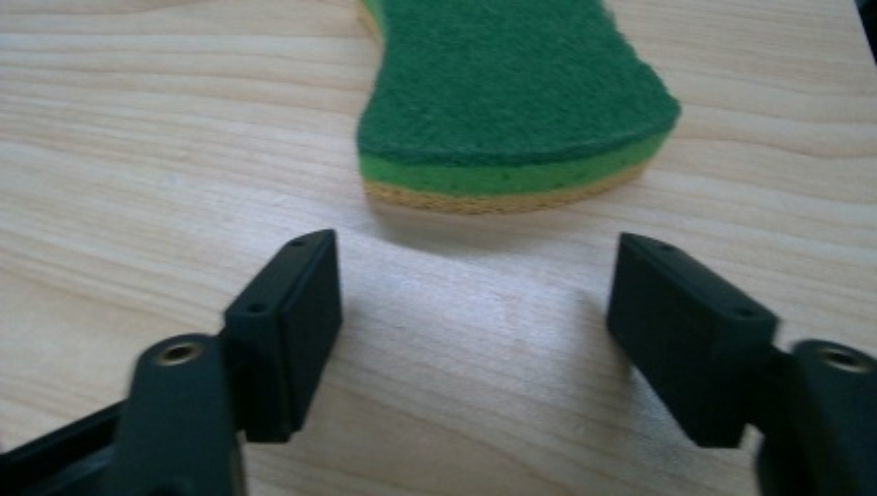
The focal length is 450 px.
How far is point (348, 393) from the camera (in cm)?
9.9
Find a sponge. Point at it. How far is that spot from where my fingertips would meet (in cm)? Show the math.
Where the fingertips would meet: pixel (473, 274), depth ≈ 11.2 cm
Sponge: pixel (522, 114), depth ≈ 10.2 cm
Forward = object depth - fingertip depth = 10.2 - 11.2 = -1.0 cm
Right of the fingertips ≈ 1.0 cm
Down from the fingertips ≈ -3.7 cm
Distance = √(forward² + right² + down²) = √((-1.0)² + 1.0² + (-3.7)²) = 4.0 cm
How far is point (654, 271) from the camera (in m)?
0.078
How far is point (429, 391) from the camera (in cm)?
9.9
